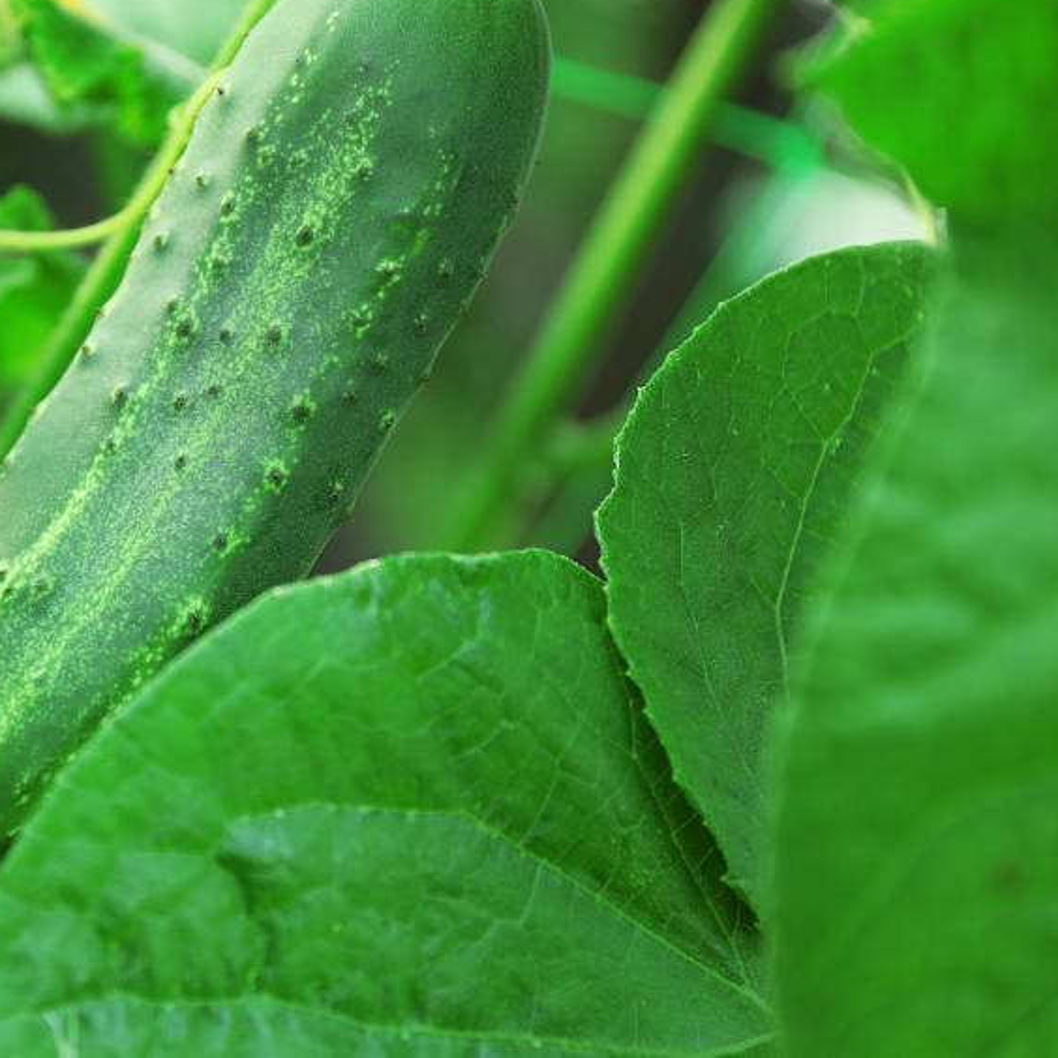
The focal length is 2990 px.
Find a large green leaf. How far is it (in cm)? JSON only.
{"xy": [745, 509], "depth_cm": 32.4}
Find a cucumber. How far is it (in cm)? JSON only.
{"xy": [218, 383], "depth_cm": 32.5}
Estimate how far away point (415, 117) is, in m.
0.325
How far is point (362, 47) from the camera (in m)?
0.325
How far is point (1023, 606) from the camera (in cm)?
23.8
